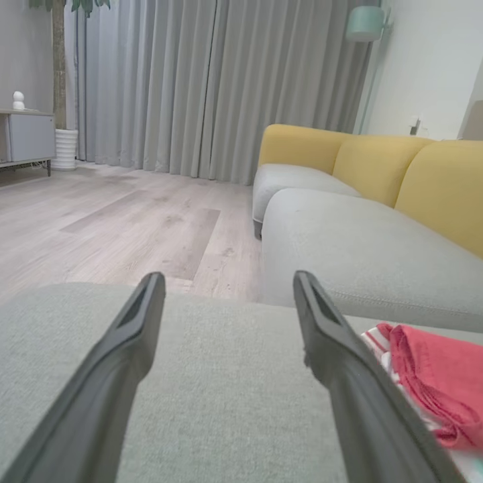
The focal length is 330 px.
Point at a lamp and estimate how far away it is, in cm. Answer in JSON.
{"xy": [365, 25], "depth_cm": 261.5}
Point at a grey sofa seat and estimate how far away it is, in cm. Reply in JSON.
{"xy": [398, 276], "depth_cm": 64.2}
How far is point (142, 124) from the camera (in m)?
3.511
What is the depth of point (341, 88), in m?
3.282
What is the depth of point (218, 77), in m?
3.312
